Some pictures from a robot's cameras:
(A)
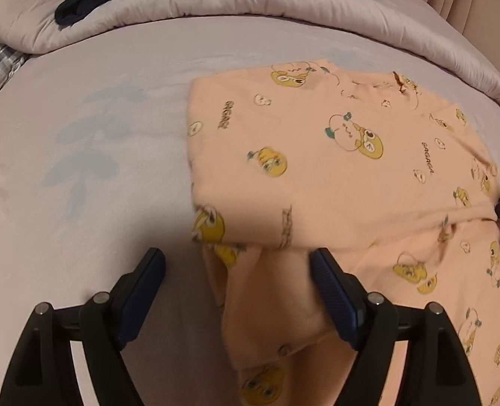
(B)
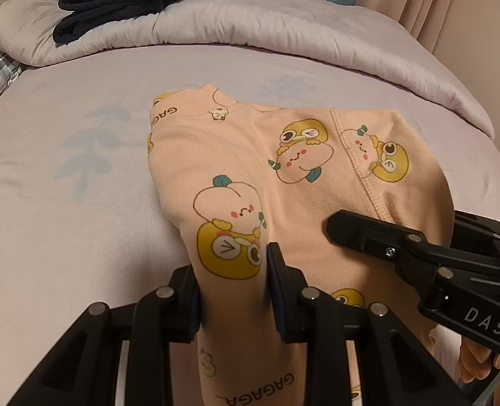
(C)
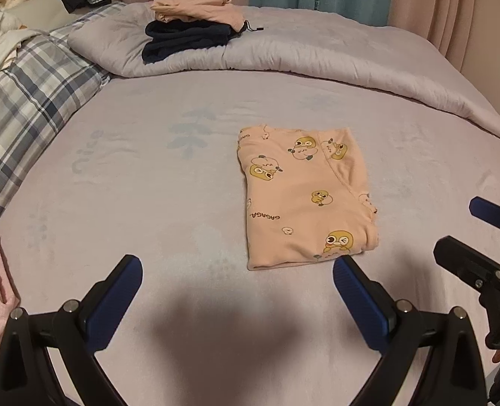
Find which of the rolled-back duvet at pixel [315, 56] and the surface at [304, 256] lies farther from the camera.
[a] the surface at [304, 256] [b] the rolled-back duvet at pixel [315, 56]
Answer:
[b]
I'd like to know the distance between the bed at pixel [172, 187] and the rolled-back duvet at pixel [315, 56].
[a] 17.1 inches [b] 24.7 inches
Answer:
[a]
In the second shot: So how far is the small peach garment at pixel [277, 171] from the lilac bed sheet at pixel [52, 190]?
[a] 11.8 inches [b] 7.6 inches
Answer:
[b]
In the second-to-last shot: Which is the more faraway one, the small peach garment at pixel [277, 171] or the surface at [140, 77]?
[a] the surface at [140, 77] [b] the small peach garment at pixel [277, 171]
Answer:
[a]
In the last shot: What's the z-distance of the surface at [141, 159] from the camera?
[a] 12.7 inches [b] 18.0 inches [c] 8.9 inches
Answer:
[a]
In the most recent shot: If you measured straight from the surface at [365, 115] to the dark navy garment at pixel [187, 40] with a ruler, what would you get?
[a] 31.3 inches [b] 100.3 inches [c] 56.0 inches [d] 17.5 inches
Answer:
[d]
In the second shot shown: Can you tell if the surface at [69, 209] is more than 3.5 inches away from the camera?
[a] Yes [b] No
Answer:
[a]
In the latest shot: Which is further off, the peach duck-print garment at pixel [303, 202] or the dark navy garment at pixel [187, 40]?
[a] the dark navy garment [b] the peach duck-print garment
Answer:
[a]
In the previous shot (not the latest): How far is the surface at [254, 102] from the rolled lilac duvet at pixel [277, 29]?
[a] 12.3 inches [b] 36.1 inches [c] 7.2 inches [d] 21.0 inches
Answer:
[c]
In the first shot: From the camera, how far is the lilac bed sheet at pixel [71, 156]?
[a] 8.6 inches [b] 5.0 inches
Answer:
[b]
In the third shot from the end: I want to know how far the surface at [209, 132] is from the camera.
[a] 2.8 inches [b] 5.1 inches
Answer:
[b]
